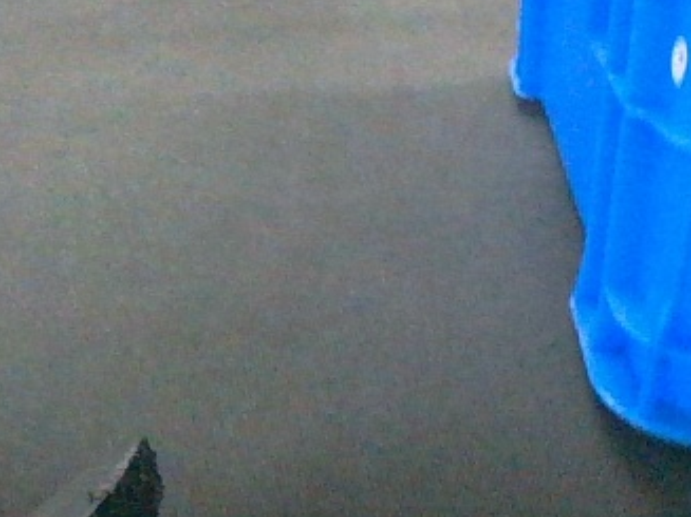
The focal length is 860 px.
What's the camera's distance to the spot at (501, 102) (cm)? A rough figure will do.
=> 47 cm
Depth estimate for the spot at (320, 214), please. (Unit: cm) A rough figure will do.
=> 37 cm
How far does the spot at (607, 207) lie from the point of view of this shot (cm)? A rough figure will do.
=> 25 cm
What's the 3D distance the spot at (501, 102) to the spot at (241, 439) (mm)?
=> 284 mm
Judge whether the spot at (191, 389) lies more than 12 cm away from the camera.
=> yes
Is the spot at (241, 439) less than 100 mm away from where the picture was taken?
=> no
